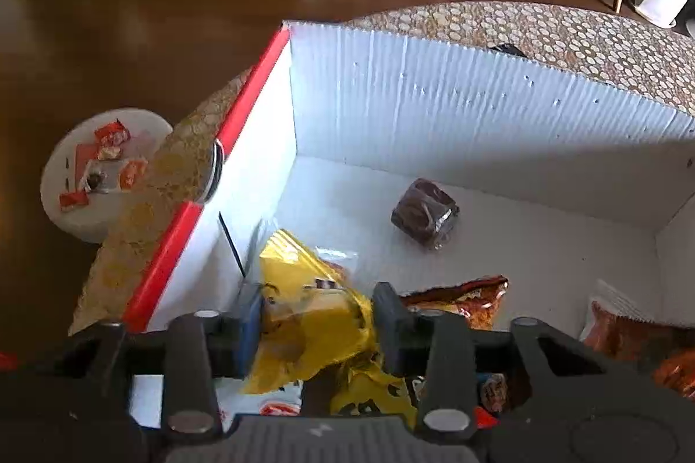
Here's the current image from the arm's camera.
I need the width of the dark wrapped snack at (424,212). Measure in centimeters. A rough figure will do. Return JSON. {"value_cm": 3}
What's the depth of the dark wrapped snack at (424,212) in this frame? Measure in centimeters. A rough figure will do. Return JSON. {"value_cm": 24}
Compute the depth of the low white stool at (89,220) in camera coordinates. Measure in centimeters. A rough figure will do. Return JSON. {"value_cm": 63}
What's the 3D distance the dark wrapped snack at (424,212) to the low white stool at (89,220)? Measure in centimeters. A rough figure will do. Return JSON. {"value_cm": 58}
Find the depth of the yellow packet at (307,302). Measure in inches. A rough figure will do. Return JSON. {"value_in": 6}
